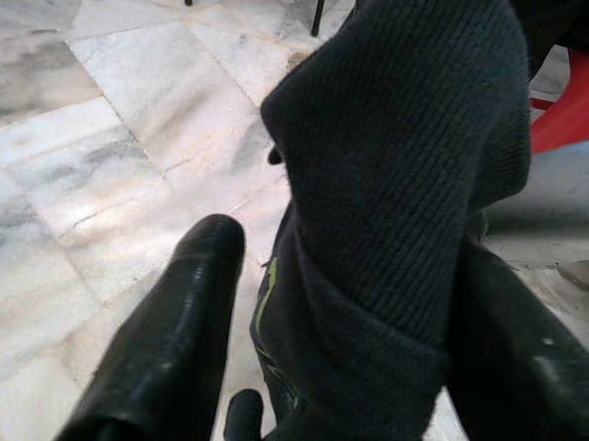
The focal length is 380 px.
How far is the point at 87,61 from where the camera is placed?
40.28 inches

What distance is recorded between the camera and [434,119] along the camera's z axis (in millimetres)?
61

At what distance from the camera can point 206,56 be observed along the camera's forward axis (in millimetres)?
1057

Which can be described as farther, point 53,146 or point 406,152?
point 53,146

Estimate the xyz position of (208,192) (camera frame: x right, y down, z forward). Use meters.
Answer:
(-0.210, -0.063, 0.900)

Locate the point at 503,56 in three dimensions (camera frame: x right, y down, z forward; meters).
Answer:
(0.035, -0.027, 0.061)

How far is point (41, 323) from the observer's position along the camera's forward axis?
2.466 feet

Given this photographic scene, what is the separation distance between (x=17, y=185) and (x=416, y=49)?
1054mm

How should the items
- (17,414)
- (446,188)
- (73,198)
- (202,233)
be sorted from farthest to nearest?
(73,198) > (17,414) > (202,233) > (446,188)

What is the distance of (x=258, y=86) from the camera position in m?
1.029

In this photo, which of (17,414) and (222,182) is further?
(222,182)

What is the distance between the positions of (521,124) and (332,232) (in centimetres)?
4.5

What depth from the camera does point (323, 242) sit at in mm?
68

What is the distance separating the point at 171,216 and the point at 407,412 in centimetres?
86.5

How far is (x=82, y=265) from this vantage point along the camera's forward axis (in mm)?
806

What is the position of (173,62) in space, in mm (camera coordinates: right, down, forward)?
(-341, -437, 1039)

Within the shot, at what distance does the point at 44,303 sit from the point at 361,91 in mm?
904

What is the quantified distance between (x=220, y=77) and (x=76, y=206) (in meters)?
0.500

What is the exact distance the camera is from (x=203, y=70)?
103.7 centimetres

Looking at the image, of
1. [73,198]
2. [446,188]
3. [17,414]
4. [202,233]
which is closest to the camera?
[446,188]

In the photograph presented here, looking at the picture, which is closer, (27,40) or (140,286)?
(140,286)

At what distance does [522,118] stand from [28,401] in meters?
0.901

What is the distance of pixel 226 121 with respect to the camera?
97.9 centimetres
